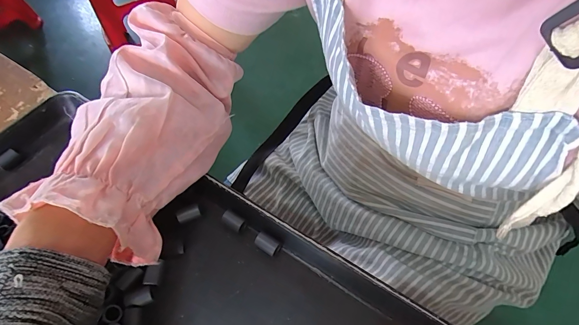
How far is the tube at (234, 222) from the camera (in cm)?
26.8
